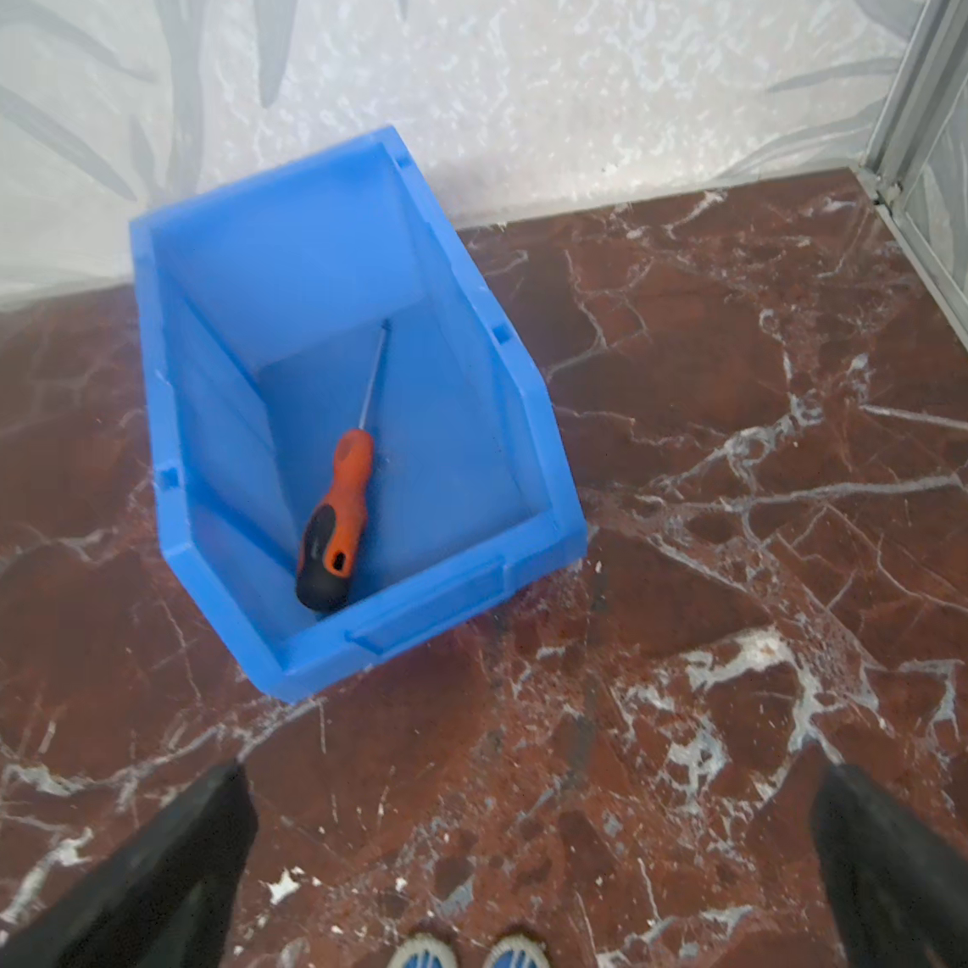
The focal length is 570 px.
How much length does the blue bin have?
Probably 247 mm.
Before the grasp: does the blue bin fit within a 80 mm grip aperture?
No.
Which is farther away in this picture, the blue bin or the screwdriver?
Probably the blue bin.
